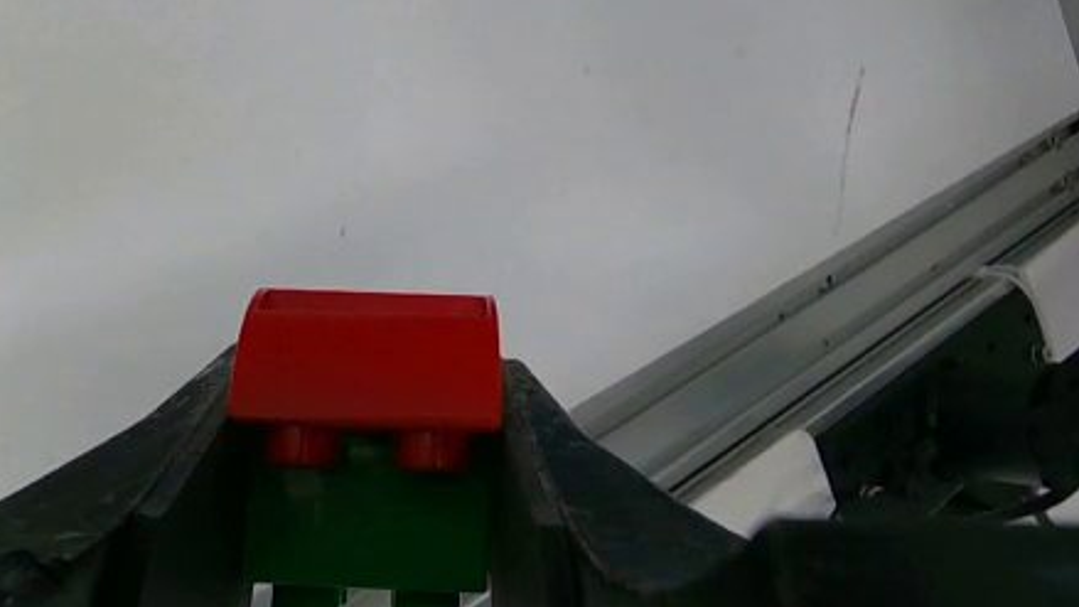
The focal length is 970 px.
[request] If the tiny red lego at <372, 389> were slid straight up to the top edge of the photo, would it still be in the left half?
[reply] Yes.
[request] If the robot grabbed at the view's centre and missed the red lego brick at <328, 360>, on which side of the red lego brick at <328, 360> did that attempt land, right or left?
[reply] Right.
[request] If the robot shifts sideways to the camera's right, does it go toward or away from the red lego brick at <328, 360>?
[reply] Away from.
